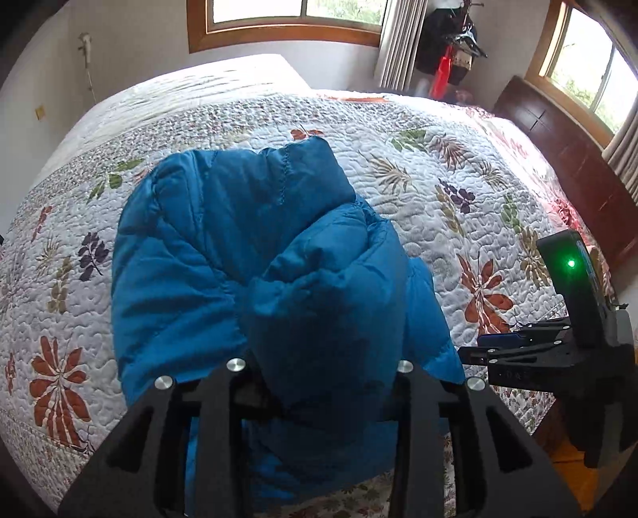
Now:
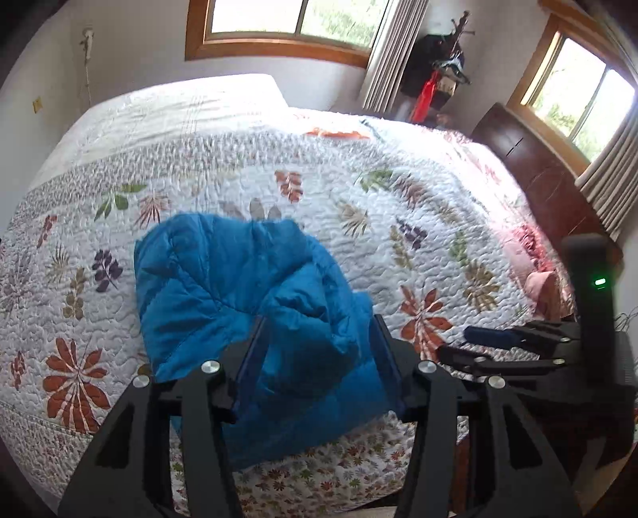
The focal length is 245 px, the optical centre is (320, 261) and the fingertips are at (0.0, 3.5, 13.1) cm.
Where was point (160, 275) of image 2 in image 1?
[137, 234]
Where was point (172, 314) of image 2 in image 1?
[146, 287]
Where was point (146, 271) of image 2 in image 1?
[122, 234]
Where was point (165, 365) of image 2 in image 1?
[133, 366]
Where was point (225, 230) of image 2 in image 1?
[228, 164]
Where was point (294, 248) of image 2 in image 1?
[325, 179]
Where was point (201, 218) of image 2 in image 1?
[196, 154]
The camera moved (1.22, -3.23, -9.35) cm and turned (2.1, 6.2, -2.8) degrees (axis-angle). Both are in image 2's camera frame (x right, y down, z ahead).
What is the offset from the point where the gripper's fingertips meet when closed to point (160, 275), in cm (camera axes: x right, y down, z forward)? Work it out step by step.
In image 1: (137, 234)
Lens distortion: too large to triangulate
Estimated depth ~ 22.1 cm
Right of the camera ~ -17.0 cm
Down from the camera ~ 1.4 cm
From the fingertips = (right, down, depth) - fingertips = (-17.0, 1.4, 22.1) - (0.0, 3.5, 13.1) = (-17.0, -2.1, 9.0) cm
Between the fingers? no
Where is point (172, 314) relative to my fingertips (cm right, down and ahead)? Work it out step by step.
In image 1: (146, 287)
Lens distortion: too large to triangulate
Estimated depth ~ 20.2 cm
Right of the camera ~ -14.3 cm
Down from the camera ~ 5.1 cm
From the fingertips = (right, down, depth) - fingertips = (-14.3, 5.1, 20.2) - (0.0, 3.5, 13.1) = (-14.3, 1.6, 7.1) cm
Between the fingers? no
